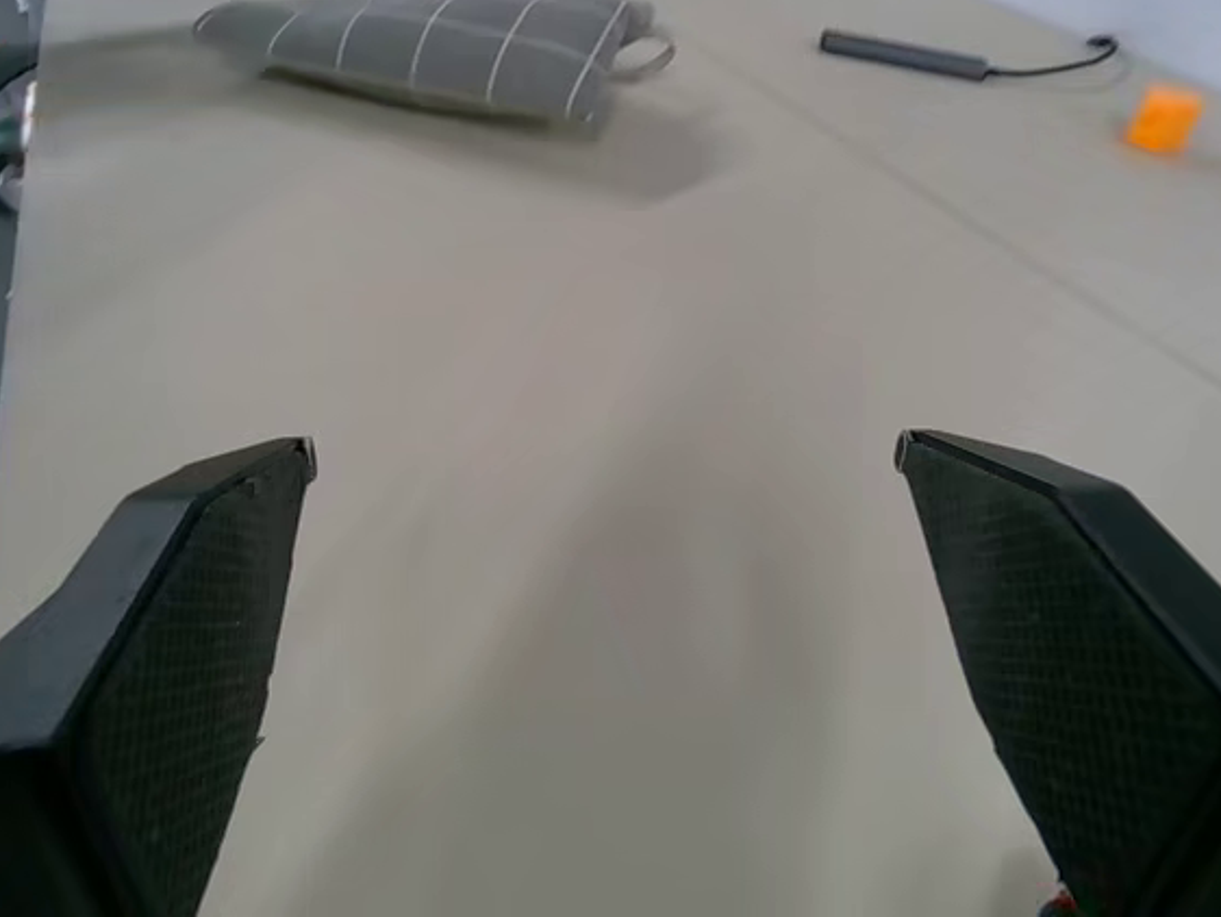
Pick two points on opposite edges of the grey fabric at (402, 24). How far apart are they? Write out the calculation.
Real span ≈ 20.3 cm
Opposite edges: (220, 6), (618, 47)
Apparent span = √((618 − 220)² + (47 − 6)²) = 400 px
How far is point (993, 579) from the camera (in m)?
0.08
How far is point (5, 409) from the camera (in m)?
0.23
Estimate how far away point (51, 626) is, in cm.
6.1
